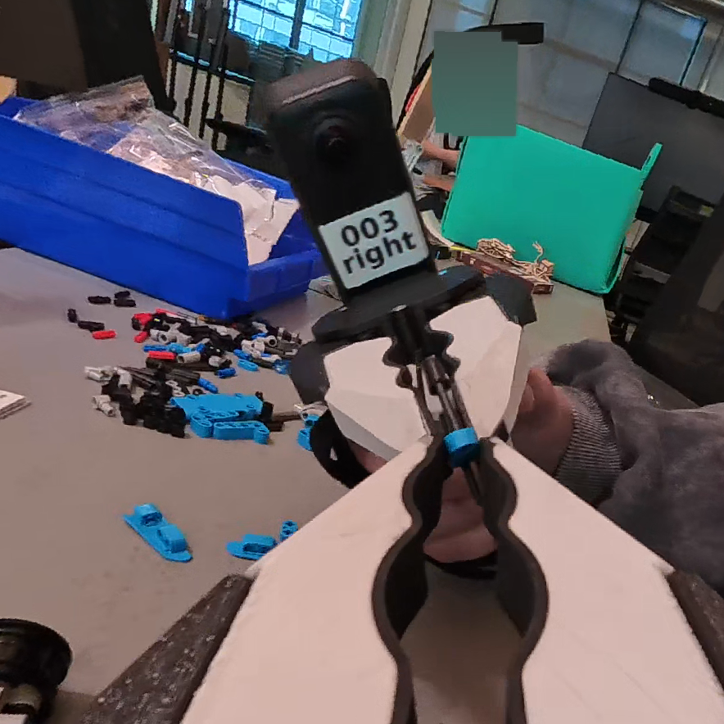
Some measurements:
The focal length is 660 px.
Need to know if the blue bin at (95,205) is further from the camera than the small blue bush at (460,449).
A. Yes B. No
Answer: A.
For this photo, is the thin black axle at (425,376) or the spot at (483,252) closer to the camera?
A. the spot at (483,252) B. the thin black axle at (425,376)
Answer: B.
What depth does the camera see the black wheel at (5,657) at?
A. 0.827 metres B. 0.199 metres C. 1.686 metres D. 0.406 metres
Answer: B.
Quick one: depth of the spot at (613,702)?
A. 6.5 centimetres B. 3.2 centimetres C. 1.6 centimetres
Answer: A.
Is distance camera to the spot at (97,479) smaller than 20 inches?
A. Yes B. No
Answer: A.
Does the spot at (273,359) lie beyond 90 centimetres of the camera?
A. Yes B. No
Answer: B.
